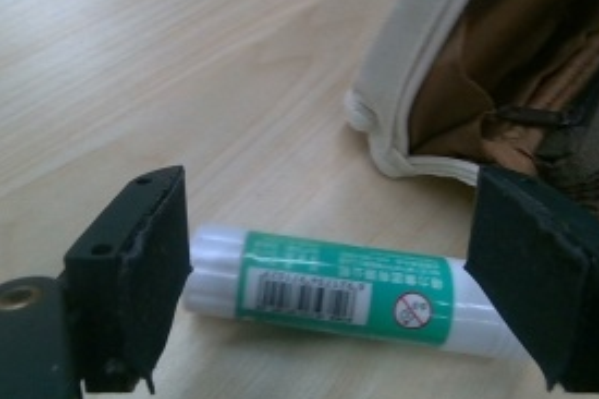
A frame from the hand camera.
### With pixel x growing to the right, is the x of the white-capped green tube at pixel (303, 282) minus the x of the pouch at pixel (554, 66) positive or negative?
negative

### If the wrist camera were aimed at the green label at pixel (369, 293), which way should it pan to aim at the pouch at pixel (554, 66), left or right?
right

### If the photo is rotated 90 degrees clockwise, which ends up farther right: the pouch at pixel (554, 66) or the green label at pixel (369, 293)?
the pouch

